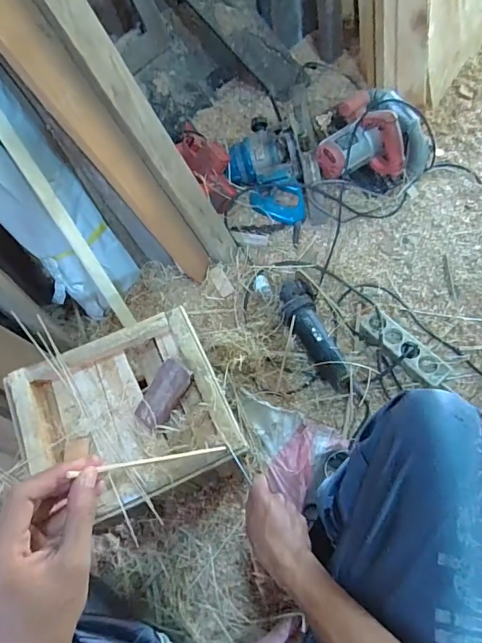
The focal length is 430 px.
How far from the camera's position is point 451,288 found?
1.00 metres

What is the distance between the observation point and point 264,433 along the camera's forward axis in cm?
87.4

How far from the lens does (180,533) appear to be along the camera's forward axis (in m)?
0.80

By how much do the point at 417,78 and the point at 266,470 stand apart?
1.02 m

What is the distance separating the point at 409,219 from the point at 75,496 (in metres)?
1.04

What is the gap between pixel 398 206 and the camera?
3.621 ft

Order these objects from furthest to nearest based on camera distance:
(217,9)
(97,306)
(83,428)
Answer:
1. (217,9)
2. (97,306)
3. (83,428)

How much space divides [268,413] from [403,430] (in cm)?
46.1

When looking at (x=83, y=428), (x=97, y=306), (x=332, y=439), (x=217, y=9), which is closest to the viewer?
(x=83, y=428)

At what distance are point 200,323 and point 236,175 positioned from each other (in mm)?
424

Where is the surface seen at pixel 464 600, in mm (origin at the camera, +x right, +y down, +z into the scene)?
(190, 238, 364)

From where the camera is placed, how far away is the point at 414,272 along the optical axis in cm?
103.5

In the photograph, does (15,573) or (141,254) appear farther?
(141,254)

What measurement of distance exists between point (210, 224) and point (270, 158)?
0.26 metres

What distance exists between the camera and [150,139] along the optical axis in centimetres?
82.0

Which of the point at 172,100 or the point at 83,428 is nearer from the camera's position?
the point at 83,428

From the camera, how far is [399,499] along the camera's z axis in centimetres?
42.4

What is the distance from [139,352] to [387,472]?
449 millimetres

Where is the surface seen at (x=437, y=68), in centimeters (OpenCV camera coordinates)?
(54.8, -70.7, 119.0)

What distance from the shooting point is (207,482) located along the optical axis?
84.3 centimetres

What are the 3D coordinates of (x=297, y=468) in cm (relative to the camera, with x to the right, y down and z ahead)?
(11.0, 29.0, 84.1)

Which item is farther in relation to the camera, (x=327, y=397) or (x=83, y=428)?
(x=327, y=397)

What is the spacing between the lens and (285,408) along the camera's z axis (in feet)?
2.93
